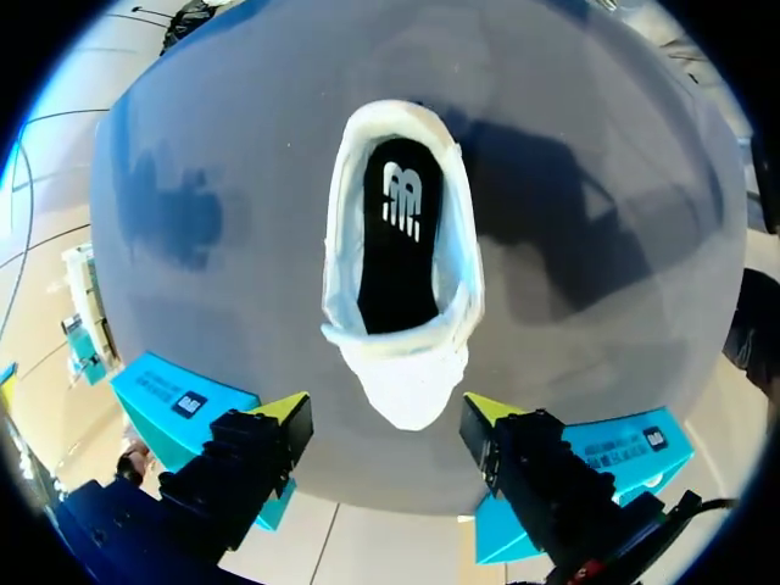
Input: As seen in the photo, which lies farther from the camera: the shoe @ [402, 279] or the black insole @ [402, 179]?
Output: Farther: the shoe
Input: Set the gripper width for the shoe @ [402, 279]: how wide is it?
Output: Maybe 9.3 cm.
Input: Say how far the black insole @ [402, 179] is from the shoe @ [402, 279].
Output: Around 8.0 cm.
